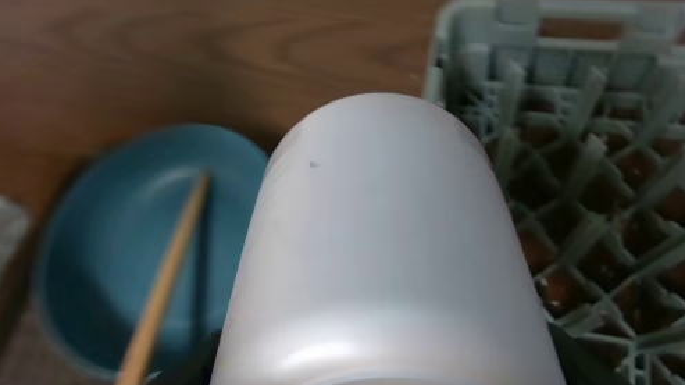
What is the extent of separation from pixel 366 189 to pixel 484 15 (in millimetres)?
295

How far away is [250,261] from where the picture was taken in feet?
0.288

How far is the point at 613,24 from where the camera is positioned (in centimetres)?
30.9

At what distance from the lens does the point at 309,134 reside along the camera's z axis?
0.110 meters

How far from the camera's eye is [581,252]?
310 mm

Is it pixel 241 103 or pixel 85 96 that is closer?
pixel 241 103

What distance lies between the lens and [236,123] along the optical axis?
0.449m

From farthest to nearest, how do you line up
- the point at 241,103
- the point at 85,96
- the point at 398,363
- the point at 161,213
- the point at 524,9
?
1. the point at 85,96
2. the point at 241,103
3. the point at 161,213
4. the point at 524,9
5. the point at 398,363

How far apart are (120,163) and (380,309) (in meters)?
0.389

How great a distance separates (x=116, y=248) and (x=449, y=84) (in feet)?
1.044

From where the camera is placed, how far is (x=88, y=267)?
0.390 m

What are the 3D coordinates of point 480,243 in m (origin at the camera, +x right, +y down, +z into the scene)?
(0.025, 0.009, 0.080)

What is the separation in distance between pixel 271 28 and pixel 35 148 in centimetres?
27.5

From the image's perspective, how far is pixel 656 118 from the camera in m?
0.328

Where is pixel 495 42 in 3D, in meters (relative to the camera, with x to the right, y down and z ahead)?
(0.120, -0.118, 0.348)

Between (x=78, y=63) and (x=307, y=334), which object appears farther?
(x=78, y=63)

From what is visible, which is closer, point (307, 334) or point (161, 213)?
point (307, 334)

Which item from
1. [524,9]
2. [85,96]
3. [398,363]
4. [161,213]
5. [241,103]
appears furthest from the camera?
[85,96]

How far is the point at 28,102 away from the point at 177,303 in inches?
12.47

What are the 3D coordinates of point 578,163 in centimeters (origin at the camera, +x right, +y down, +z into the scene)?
(17.5, -2.2, 32.2)

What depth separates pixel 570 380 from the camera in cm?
8.2

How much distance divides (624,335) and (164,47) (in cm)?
51.4

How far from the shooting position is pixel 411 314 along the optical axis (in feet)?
0.217
